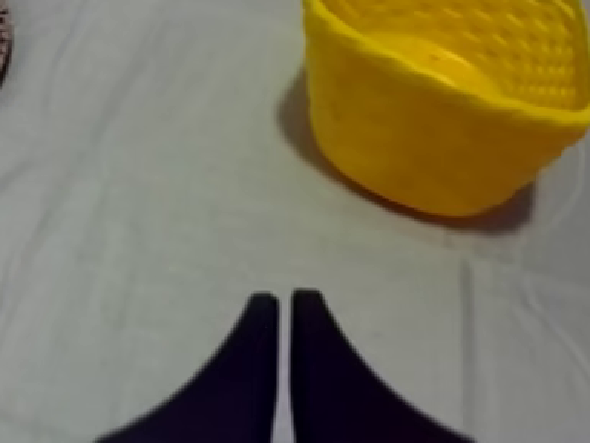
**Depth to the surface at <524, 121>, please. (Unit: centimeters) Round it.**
Its depth is about 28 cm.

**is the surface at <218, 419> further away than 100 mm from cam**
No.

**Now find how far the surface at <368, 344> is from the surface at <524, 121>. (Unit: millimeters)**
It's about 137 mm.

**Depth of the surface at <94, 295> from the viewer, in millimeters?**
That's 279 mm.

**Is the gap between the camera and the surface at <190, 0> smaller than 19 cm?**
No.

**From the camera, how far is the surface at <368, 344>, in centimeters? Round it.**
Roughly 30 cm from the viewpoint.

